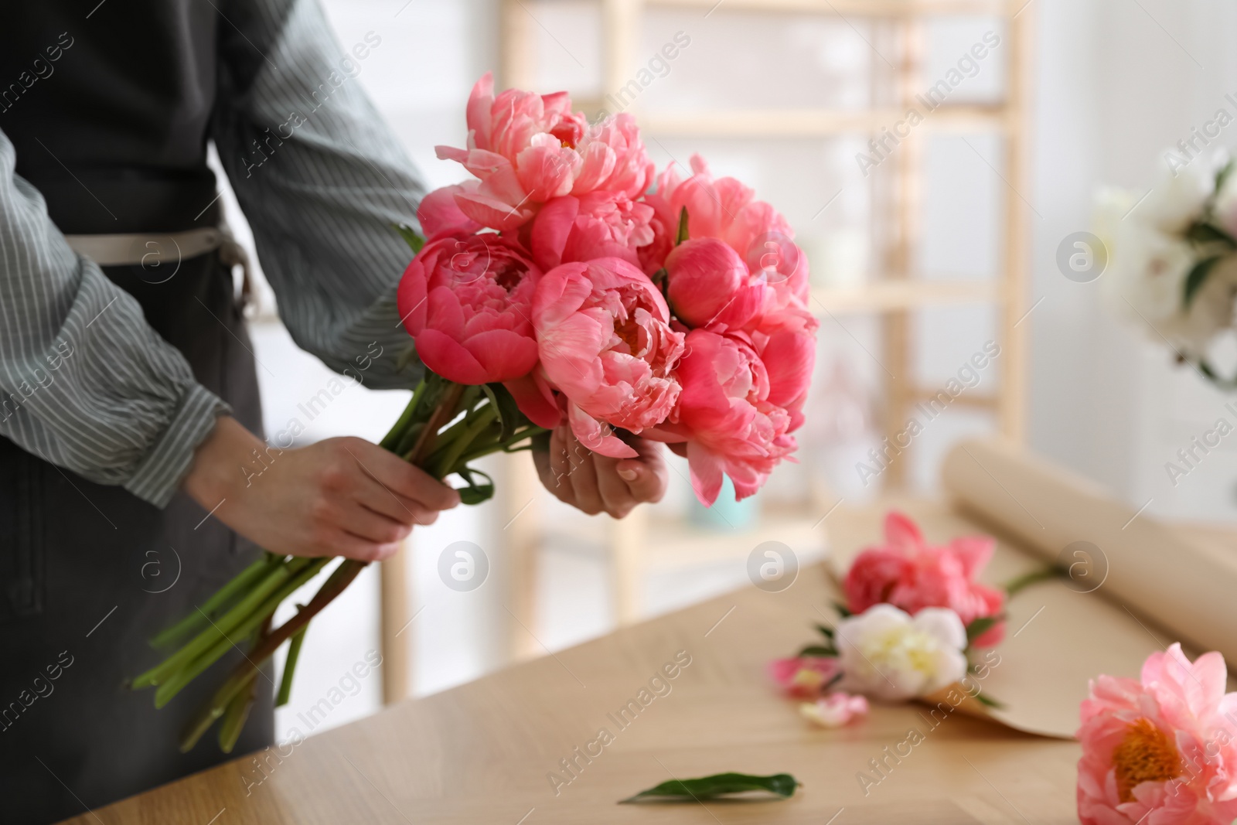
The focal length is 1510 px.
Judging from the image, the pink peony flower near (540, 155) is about 130 millimeters long.
